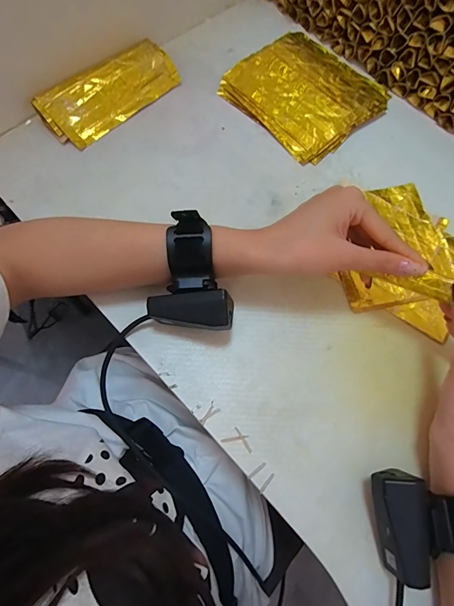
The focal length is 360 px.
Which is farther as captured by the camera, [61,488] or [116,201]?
[116,201]

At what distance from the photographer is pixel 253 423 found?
1.007ft

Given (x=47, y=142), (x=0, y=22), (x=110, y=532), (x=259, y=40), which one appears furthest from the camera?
(x=259, y=40)

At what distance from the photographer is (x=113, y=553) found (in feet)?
0.757

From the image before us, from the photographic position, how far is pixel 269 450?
30.1 centimetres

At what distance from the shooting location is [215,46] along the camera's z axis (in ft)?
1.491

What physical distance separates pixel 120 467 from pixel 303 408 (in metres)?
0.159

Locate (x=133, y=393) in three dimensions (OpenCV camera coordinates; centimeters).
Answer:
(-10.7, 10.4, 41.2)

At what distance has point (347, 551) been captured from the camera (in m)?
0.280

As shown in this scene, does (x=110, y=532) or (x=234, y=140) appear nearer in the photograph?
(x=110, y=532)

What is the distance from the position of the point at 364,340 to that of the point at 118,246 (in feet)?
0.764

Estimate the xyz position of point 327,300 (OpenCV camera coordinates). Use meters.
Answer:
(0.097, -0.003, 0.348)

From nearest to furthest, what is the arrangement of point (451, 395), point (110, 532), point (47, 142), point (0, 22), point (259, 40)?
1. point (110, 532)
2. point (451, 395)
3. point (0, 22)
4. point (47, 142)
5. point (259, 40)

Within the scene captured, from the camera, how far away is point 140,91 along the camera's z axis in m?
0.413

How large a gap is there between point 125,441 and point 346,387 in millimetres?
212

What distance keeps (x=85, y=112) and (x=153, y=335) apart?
0.262 meters

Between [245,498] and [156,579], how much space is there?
0.522ft

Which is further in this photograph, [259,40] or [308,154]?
[259,40]

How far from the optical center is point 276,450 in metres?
0.301

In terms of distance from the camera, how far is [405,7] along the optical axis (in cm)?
38.4

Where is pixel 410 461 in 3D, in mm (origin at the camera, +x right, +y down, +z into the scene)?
(150, 129, 294)

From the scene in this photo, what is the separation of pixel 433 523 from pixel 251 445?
138 mm

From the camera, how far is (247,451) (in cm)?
29.9
